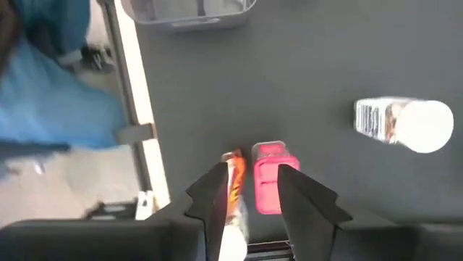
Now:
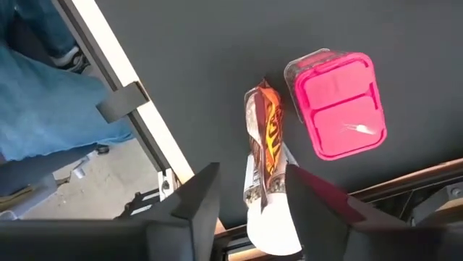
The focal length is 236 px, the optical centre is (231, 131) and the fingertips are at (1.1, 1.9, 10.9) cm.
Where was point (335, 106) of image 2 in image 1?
[275, 183]
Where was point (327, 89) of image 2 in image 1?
[273, 172]
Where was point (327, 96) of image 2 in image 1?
[272, 176]
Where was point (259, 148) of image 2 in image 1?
[227, 193]
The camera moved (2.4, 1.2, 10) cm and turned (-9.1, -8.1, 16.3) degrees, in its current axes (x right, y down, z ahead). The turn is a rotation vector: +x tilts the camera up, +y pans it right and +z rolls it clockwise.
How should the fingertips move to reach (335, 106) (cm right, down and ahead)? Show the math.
Match in image 1: (275, 183)
Lens distortion: small
Corrected for the turn = (275, 183) rotated by (9.1, 8.1, -16.3) degrees = (317, 127)
Disparity in y = 127 - 106 = 21 px
Pixels from centre = 127 - 131 = -4 px
Depth = (focal length * move down - pixels from centre * move ahead) / disparity = (236 * 1.2 - (-4) * 10) / 21 = (283.2 - (-40)) / 21 = 323.2 / 21 = 15.4 cm
Right of the camera = (x - centre x) * depth / focal length = (335 - 231) * 15.4 / 236 = 6.8 cm
Down from the camera = (y - centre y) * depth / focal length = (106 - 131) * 15.4 / 236 = -1.6 cm
Offset = (right, down, depth) - fingertips = (6.8, -1.6, 15.4) - (1.1, 1.9, 10.9) = (5.7, -3.5, 4.5) cm
Would the fingertips close on that exact spot? no
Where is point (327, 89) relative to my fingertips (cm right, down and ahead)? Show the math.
Match in image 1: (273, 172)
Lens distortion: small
Corrected for the turn = (273, 172) rotated by (9.1, 8.1, -16.3) degrees = (312, 117)
Disparity in y = 117 - 89 = 28 px
Pixels from centre = 117 - 131 = -14 px
Depth = (focal length * move down - pixels from centre * move ahead) / disparity = (236 * 1.2 - (-14) * 10) / 28 = (283.2 - (-140)) / 28 = 423.2 / 28 = 15.1 cm
Right of the camera = (x - centre x) * depth / focal length = (327 - 231) * 15.1 / 236 = 6.1 cm
Down from the camera = (y - centre y) * depth / focal length = (89 - 131) * 15.1 / 236 = -2.7 cm
Offset = (right, down, depth) - fingertips = (6.1, -2.7, 15.1) - (1.1, 1.9, 10.9) = (5.0, -4.6, 4.2) cm
Would the fingertips close on that exact spot? no
